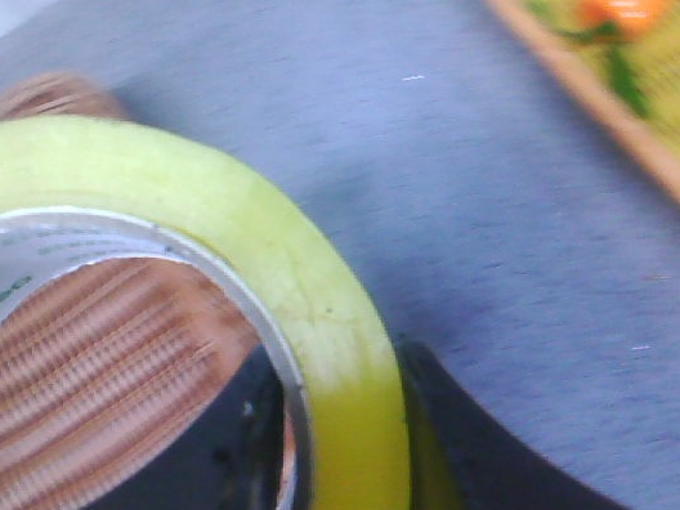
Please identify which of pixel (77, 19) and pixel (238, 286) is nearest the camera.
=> pixel (238, 286)
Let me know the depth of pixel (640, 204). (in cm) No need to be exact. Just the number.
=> 33
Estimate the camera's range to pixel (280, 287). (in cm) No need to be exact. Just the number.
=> 9
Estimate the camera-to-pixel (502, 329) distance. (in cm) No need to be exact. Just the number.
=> 33
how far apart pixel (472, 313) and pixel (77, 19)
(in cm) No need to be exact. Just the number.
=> 33
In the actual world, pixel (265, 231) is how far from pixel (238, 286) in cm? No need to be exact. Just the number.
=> 1
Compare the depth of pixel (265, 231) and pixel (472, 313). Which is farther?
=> pixel (472, 313)
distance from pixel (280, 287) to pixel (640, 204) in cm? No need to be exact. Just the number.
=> 29
